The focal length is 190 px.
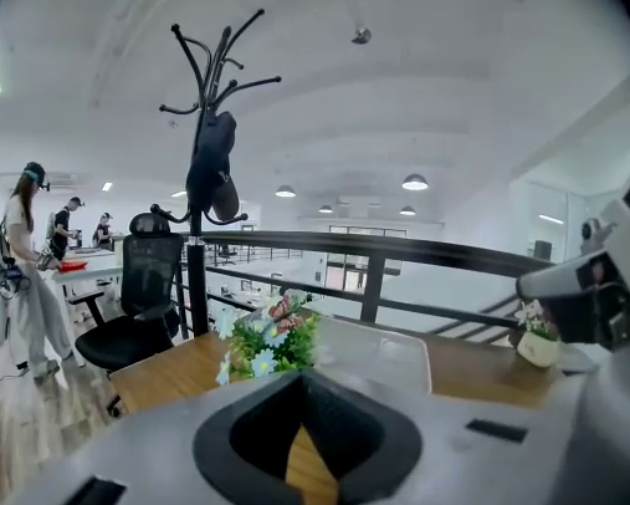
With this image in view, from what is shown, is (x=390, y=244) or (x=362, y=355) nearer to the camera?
(x=362, y=355)

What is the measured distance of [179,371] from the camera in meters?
0.255

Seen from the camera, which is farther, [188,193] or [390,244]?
[390,244]

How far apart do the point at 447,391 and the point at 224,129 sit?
0.734 metres

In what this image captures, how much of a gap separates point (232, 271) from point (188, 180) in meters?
0.690

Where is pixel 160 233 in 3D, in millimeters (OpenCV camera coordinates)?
(-959, -150, 961)

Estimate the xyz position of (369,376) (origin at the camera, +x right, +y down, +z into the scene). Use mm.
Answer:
(108, 228, 302)

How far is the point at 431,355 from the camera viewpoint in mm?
396

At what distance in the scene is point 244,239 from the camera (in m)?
0.870

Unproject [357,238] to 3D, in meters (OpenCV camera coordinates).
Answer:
(0.152, -0.052, 0.676)

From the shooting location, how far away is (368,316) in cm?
67.7

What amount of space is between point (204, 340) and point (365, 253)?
574 millimetres

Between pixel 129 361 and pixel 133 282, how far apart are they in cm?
57.6

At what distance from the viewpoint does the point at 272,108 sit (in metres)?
3.179

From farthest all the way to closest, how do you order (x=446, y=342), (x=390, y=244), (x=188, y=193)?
(x=390, y=244)
(x=446, y=342)
(x=188, y=193)

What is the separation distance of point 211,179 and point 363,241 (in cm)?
50.7

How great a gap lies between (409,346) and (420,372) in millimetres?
101

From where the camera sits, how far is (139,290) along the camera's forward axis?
882mm

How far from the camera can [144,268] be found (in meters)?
0.912

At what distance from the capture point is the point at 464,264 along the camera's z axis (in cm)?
54.0

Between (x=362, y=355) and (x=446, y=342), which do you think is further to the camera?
(x=446, y=342)

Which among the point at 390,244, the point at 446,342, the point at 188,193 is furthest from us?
the point at 390,244

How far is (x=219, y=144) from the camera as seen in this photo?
372mm
